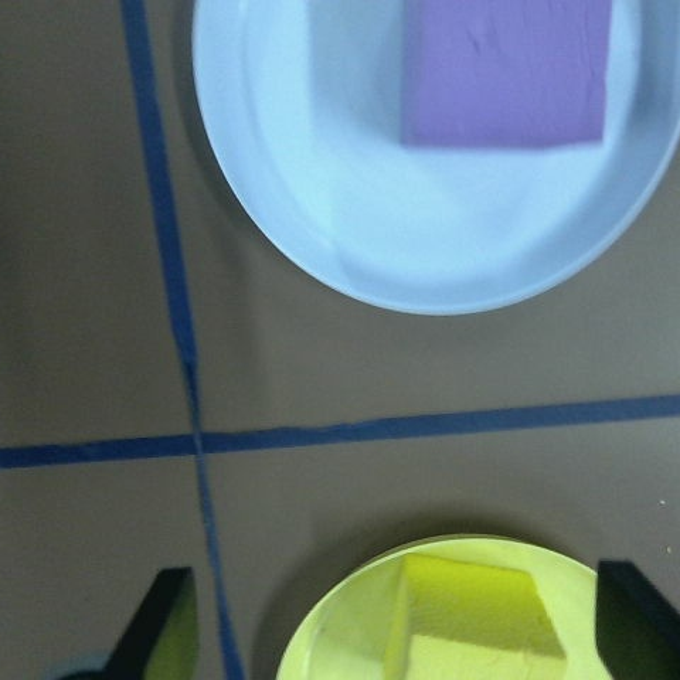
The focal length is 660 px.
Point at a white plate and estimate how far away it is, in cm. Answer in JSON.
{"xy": [310, 172], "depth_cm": 28.3}
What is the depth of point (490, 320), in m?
0.301
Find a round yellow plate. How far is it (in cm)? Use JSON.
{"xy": [325, 624], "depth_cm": 32.8}
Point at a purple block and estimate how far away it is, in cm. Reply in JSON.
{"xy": [503, 70], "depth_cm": 25.2}
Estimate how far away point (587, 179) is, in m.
0.282
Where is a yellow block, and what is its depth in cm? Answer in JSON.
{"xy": [469, 624], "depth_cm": 28.3}
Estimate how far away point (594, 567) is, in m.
0.326
